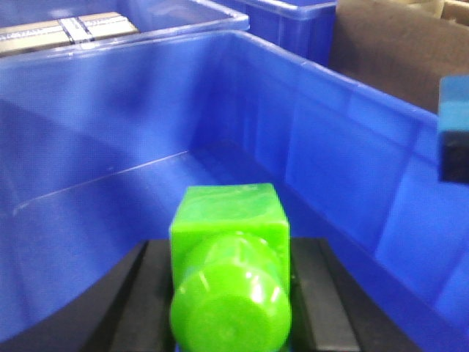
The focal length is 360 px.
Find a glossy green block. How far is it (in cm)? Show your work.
Location: (229, 220)
Endpoints: (171, 267), (289, 267)
Size in the image = 289 − 171 = 118 px
Real size ≈ 3.0 cm
Distance from the camera = focal length × real size ÷ size in the image = 360 × 3.0 ÷ 118 = 9.2 cm
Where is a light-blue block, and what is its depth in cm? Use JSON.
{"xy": [454, 128], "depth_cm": 15.5}
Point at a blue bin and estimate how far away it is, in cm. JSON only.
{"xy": [352, 147], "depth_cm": 33.4}
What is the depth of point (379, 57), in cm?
52.5
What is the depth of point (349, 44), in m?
0.573
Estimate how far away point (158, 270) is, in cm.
9.7
